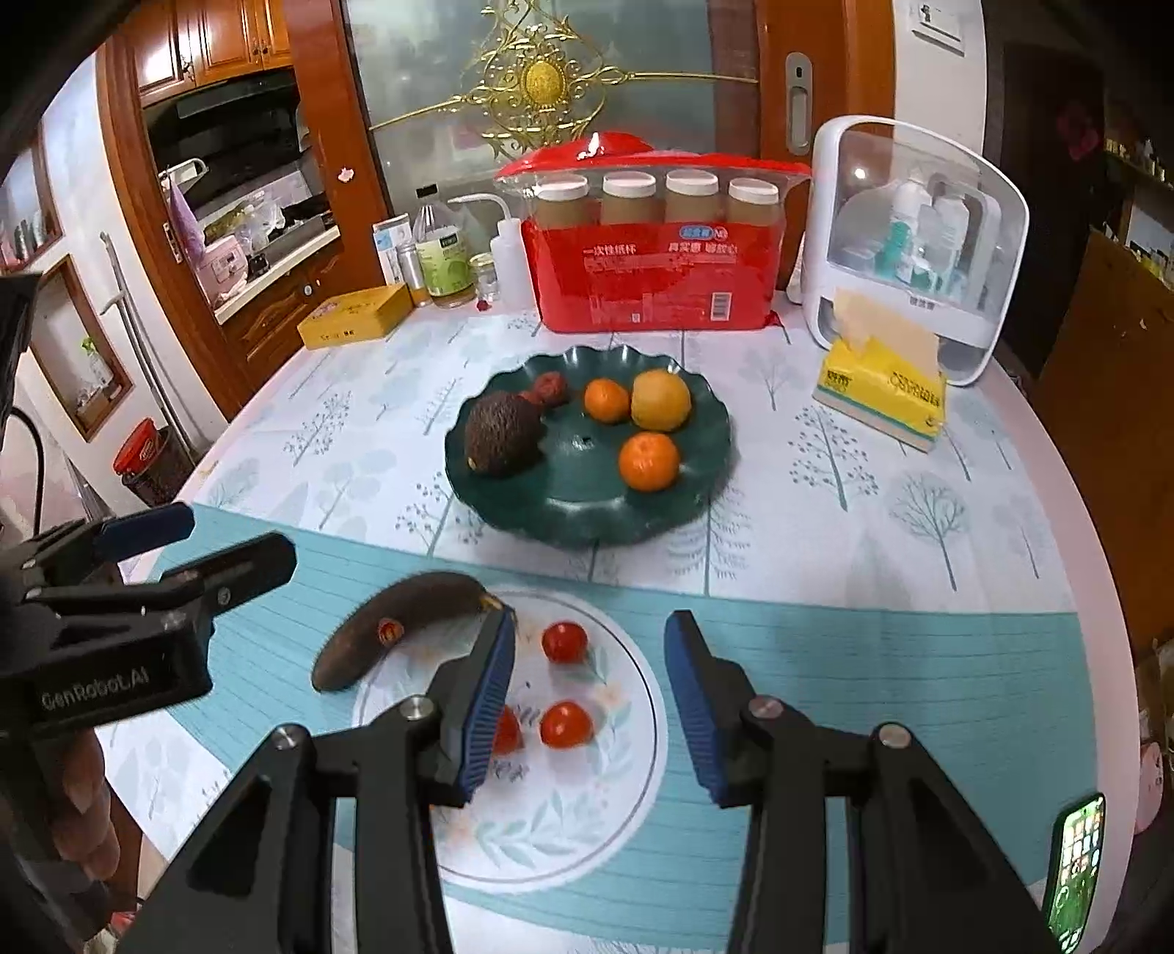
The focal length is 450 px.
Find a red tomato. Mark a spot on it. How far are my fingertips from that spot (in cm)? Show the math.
Where the fingertips would meet: pixel (592, 628), depth ~ 12.9 cm
Red tomato: pixel (564, 641), depth ~ 25.6 cm
Ahead = object depth - fingertip depth = 25.6 - 12.9 = 12.7 cm
Right of the fingertips ~ -1.5 cm
Down from the fingertips ~ 4.4 cm
Straight-line distance = sqrt(ahead**2 + right**2 + down**2) = sqrt(12.7**2 + (-1.5)**2 + 4.4**2) = 13.5 cm
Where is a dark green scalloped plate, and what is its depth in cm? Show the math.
Position in the image: (572, 498)
Opposite edges: (445, 448), (730, 444)
Size in pixels = sqrt((730 - 445)**2 + (448 - 444)**2) = 285 px
Real size ~ 23.7 cm
Distance from the camera = focal length * real size / size in pixels = 450 * 23.7 / 285 = 37.4 cm
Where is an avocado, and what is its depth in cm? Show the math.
Position in the image: (503, 432)
Opposite edges: (496, 476), (510, 393)
Size in pixels = sqrt((510 - 496)**2 + (476 - 393)**2) = 84 px
Real size ~ 6.6 cm
Distance from the camera = focal length * real size / size in pixels = 450 * 6.6 / 84 = 35.4 cm
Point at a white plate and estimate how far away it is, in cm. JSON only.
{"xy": [548, 816], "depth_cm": 20.8}
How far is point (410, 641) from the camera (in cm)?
28.6
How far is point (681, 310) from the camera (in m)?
0.476
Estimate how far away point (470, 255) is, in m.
0.583
